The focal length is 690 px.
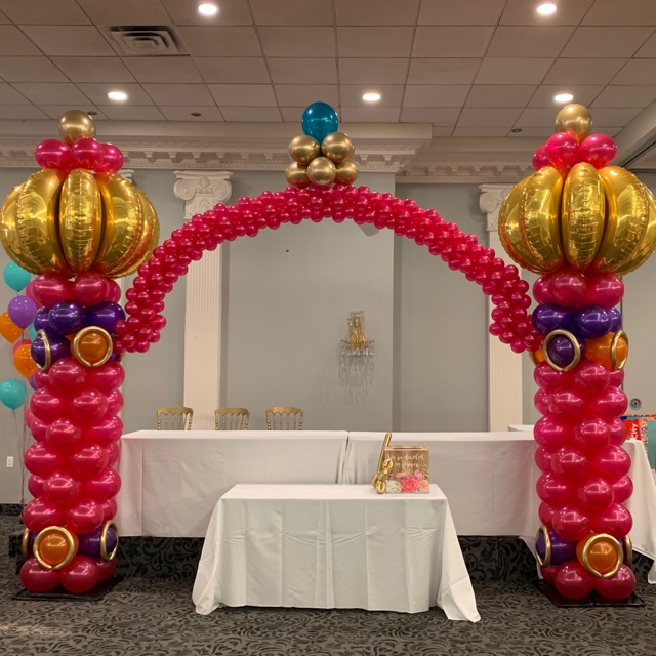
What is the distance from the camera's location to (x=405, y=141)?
677cm

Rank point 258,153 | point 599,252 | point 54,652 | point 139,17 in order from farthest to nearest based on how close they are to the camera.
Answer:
point 258,153 > point 139,17 > point 599,252 > point 54,652

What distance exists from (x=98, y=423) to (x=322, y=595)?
1606mm

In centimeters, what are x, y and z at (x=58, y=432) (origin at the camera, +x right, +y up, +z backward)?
(-151, -58, -385)

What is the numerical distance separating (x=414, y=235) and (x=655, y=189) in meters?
4.35

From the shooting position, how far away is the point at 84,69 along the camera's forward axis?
551 cm

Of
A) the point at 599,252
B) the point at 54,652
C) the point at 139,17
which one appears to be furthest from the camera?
the point at 139,17

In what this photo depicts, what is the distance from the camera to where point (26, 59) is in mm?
5340

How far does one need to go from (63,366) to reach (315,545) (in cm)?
173

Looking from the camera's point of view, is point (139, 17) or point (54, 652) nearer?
point (54, 652)

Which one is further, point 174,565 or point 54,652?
point 174,565

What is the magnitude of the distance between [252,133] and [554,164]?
3651mm

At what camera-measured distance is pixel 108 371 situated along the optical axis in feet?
13.3

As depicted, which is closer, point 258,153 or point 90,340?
point 90,340

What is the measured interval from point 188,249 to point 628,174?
2619 mm

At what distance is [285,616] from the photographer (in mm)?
3504

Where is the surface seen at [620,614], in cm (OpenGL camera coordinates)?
(152, -149, -357)

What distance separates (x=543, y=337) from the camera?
4039mm

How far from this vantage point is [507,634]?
3.29m

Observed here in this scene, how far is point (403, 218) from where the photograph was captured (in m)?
4.43

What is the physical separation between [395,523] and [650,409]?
4.91 m

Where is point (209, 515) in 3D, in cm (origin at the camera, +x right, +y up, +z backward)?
(-73, -115, -421)

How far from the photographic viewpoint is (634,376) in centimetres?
740
